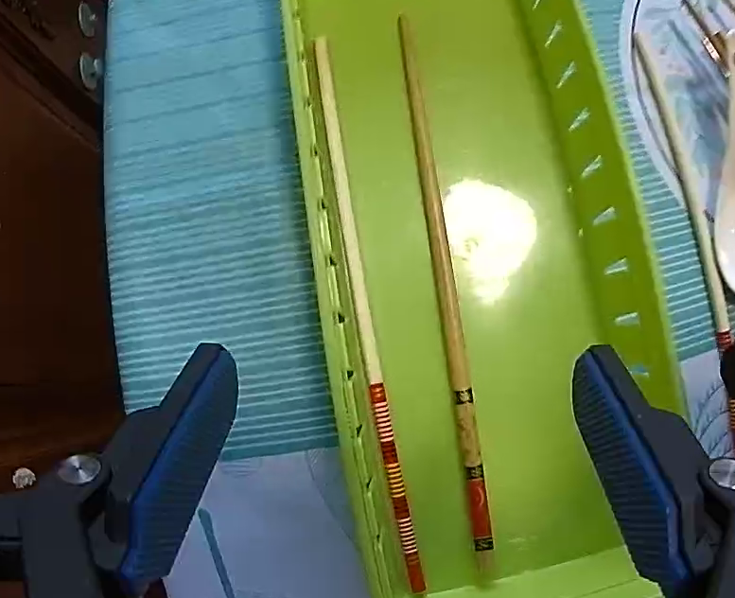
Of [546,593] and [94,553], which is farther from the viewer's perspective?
[546,593]

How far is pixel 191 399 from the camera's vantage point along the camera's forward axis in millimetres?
101

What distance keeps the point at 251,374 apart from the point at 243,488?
0.048 m

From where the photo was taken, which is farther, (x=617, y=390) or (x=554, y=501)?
(x=554, y=501)

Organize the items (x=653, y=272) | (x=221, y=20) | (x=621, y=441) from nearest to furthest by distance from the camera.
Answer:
(x=621, y=441)
(x=653, y=272)
(x=221, y=20)

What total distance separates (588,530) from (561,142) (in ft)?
0.545

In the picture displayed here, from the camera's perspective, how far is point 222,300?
0.235 m

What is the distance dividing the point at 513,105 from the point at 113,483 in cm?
21.8

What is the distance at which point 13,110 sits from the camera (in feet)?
1.129

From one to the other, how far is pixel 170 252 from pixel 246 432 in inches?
3.20

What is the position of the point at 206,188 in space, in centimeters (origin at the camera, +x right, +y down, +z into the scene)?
(-6.9, -4.6, 23.9)

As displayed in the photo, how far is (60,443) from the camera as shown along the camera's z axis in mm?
351

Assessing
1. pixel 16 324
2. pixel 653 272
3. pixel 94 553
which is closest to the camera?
pixel 94 553

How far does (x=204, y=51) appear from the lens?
245 mm

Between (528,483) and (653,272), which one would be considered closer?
(653,272)

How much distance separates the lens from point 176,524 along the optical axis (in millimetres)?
88

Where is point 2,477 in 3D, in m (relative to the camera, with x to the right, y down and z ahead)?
(-0.208, 0.110, 0.277)

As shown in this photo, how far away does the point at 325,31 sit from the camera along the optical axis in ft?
0.788

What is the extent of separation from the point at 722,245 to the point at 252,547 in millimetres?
242

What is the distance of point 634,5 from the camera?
0.798 feet

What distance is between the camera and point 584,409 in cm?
11.1

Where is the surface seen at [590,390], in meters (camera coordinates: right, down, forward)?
(0.043, 0.019, 0.106)

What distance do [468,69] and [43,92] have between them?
343 mm
